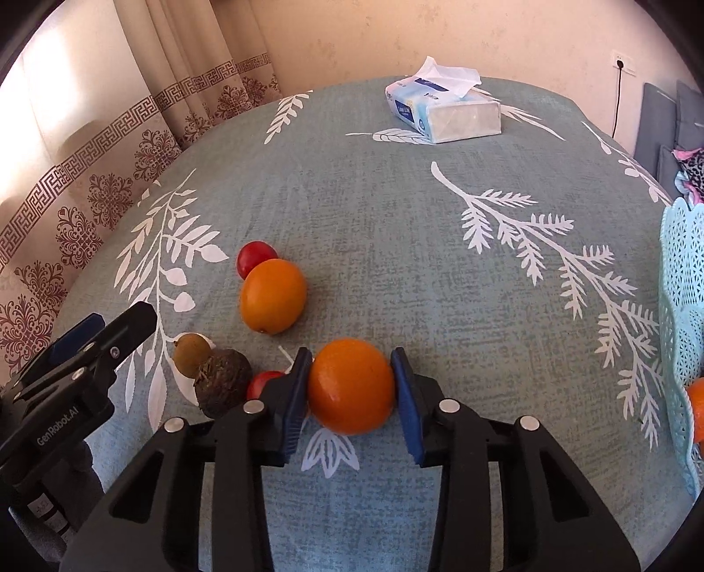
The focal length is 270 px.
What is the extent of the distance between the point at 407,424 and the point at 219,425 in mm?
59

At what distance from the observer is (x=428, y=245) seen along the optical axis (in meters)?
0.163

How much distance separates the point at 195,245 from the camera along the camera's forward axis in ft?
0.752

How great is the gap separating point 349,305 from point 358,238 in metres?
0.053

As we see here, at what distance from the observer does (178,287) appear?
0.651 feet

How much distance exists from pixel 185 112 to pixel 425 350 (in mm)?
674

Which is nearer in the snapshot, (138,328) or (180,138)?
(138,328)

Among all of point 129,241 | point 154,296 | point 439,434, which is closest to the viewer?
point 439,434

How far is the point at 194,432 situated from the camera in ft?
0.216

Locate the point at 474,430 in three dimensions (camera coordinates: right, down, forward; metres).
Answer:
(0.036, 0.040, 0.064)

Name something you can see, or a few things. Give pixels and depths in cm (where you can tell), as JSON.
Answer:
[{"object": "small red fruit", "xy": [264, 382]}, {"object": "pale blue lattice basket", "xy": [682, 286]}, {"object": "tissue box", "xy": [445, 108], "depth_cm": 20.5}, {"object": "teal leaf-print cloth", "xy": [396, 229], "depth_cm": 17.8}, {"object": "dark wrinkled fruit", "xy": [222, 381], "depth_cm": 11.2}, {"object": "orange", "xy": [350, 390], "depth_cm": 9.6}]

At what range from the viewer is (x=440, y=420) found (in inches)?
2.84

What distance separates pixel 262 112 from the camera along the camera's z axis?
40.1cm

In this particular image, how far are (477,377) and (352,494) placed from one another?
0.078 meters

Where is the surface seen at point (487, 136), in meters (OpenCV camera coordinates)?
(0.148, -0.162, 0.228)

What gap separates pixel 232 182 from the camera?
0.281 metres

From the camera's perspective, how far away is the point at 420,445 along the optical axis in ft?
0.217

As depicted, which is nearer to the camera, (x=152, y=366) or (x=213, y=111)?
(x=152, y=366)
